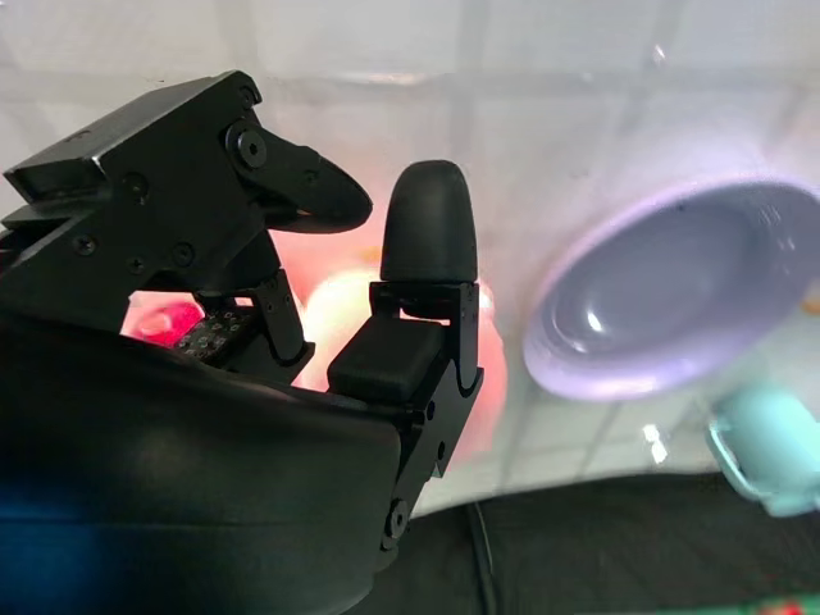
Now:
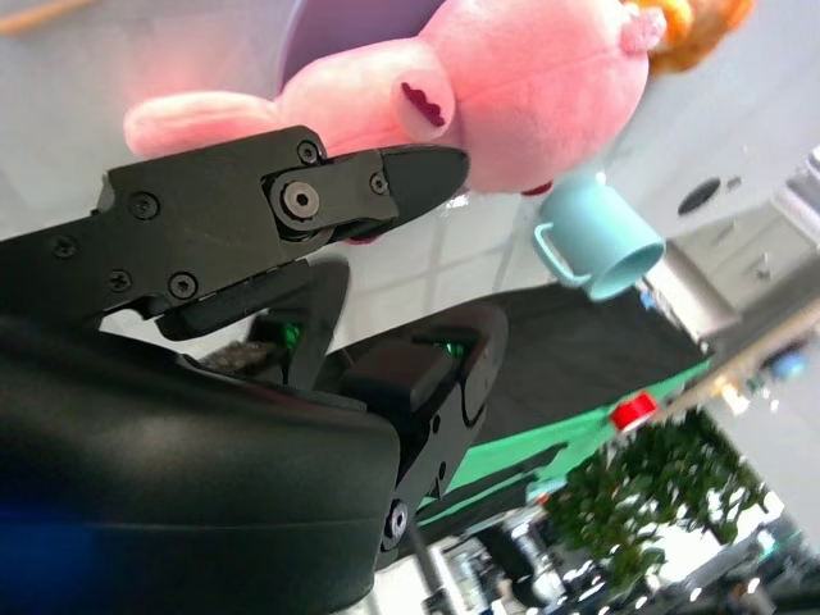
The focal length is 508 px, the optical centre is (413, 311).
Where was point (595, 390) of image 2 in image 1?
[734, 590]
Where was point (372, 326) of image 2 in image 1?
[522, 482]
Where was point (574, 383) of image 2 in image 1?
[709, 576]
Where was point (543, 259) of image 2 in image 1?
[717, 459]
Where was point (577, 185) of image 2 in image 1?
[760, 391]
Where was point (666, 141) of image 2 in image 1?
out of view
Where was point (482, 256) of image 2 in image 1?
[645, 437]
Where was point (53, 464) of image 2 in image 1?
on the gripper
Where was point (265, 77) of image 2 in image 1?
[514, 286]
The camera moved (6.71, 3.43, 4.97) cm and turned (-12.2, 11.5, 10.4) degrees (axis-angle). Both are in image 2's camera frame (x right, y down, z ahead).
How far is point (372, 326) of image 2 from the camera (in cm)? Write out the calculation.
Same point in image 1: (522, 482)
Lens distortion: small
Corrected for the turn = (522, 482) rotated by (12.2, -11.5, -10.4) degrees = (434, 354)
Disparity in x = 434 - 372 = 62 px
Pixels from centre = 434 - 413 = 21 px
Depth = (focal length * move right - pixels from centre * move ahead) / disparity = (508 * 6.71 - 21 * 4.97) / 62 = (3408.68 - 104.37) / 62 = 3304.31 / 62 = 53.3 cm
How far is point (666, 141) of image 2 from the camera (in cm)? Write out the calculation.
Same point in image 1: out of view, so can't triangulate
Depth: about 47.1 cm
